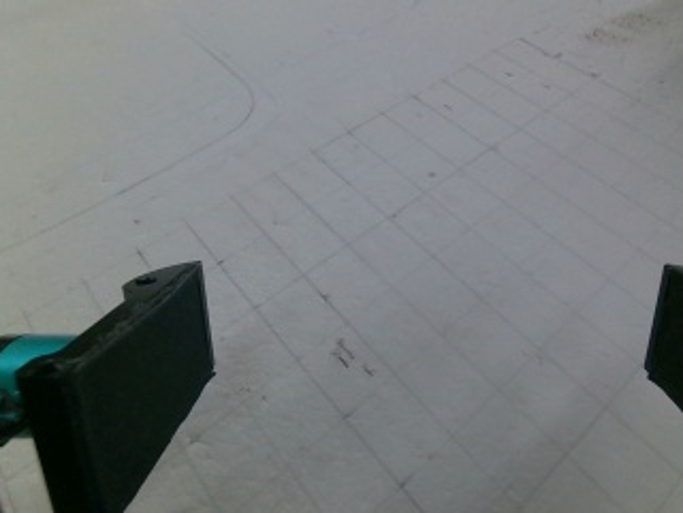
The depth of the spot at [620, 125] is 0.199 m.
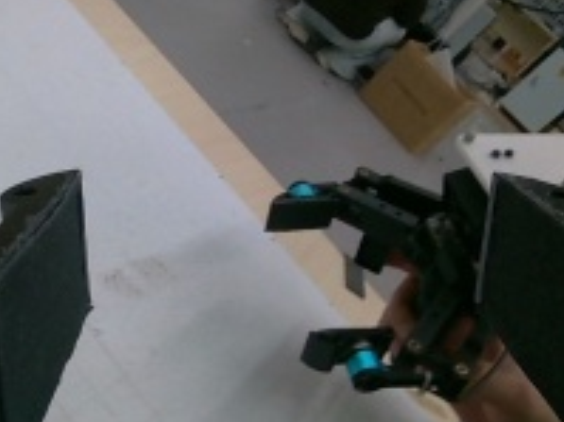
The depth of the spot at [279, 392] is 0.365 m.
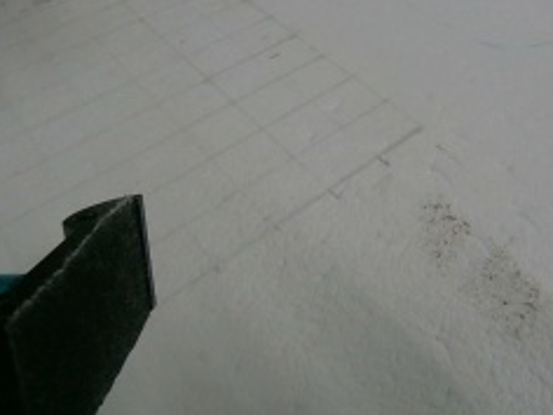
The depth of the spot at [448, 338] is 0.143 m.
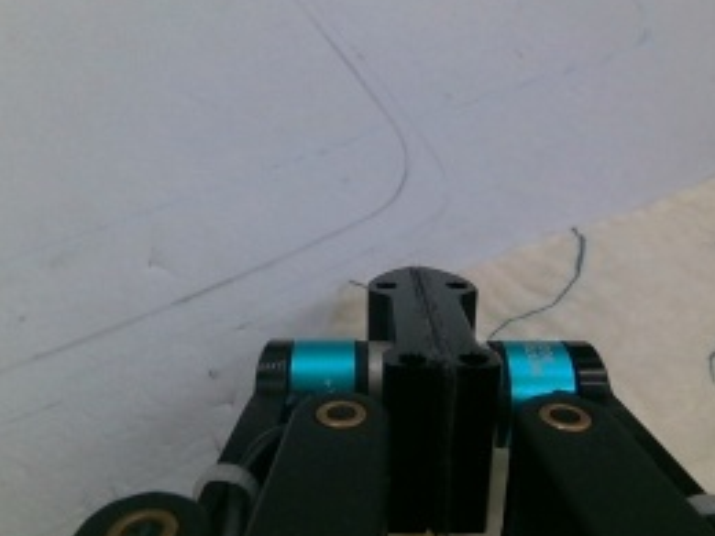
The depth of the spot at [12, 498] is 0.102 m.
